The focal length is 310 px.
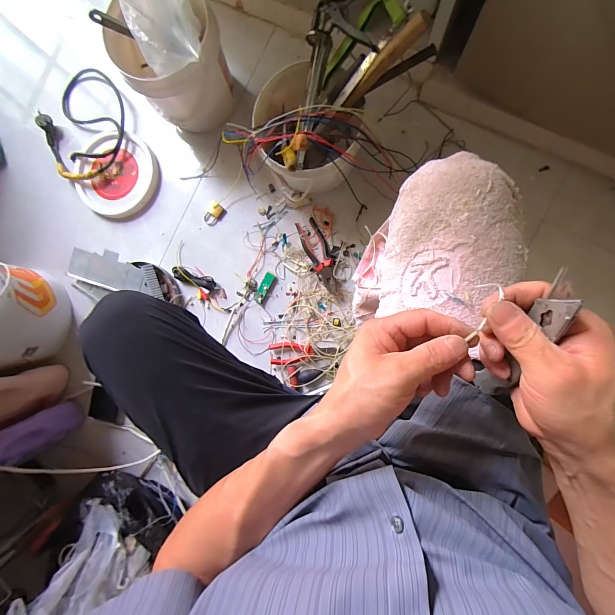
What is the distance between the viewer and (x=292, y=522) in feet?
0.915

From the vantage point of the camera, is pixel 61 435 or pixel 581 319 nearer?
pixel 581 319

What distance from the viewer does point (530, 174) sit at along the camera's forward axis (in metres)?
0.723

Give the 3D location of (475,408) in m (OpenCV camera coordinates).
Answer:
(0.176, 0.106, 0.329)

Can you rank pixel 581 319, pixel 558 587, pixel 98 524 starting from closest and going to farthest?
pixel 581 319 < pixel 558 587 < pixel 98 524

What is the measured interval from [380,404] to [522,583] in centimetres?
15.2

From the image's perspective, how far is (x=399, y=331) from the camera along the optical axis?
253 mm

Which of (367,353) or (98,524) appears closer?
(367,353)

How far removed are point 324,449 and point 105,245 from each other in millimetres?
848

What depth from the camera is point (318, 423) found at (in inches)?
9.91

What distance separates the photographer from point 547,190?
72.0 centimetres

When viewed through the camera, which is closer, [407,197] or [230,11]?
[407,197]

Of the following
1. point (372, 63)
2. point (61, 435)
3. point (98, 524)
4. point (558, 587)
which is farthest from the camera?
point (61, 435)

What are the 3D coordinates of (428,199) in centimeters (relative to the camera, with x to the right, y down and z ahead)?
(13.5, -12.1, 35.1)

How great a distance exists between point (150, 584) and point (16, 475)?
770 mm

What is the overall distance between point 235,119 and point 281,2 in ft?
0.917

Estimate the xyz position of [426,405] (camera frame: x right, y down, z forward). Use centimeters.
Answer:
(13.3, 11.0, 35.1)

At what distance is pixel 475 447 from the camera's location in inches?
12.65

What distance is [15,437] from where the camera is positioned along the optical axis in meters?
0.668

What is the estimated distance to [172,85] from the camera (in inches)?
24.57

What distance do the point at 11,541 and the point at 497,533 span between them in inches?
37.65

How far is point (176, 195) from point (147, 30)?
340mm

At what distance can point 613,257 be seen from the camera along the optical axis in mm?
693
